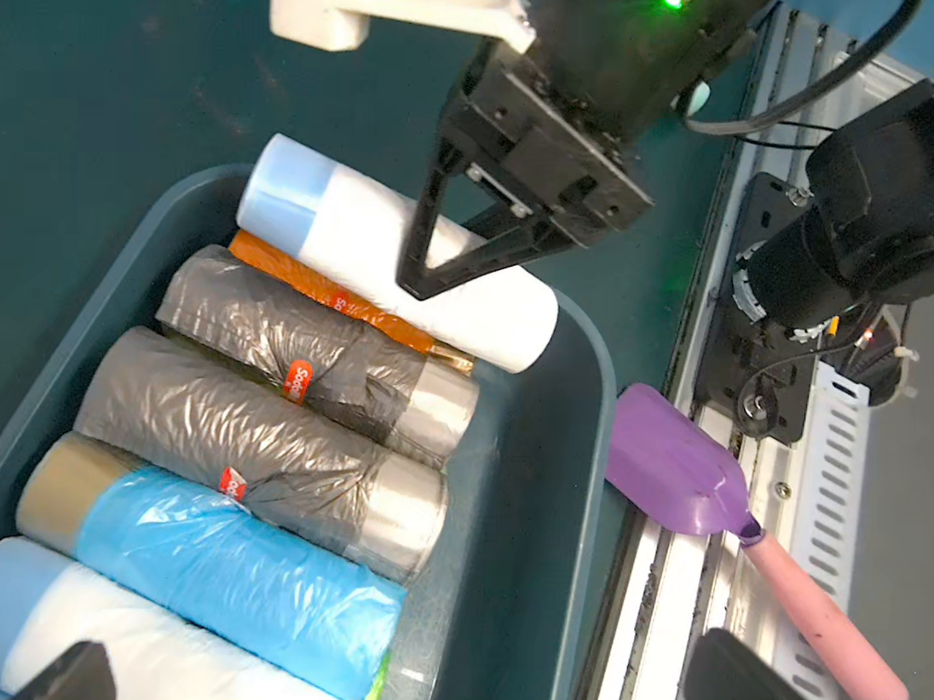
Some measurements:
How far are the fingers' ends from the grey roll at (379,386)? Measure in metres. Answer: roughly 0.160 meters
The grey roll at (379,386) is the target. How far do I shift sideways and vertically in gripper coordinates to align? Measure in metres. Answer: left 0.006 meters / down 0.050 meters
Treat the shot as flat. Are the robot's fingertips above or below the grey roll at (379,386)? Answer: below
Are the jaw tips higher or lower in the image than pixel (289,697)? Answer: higher
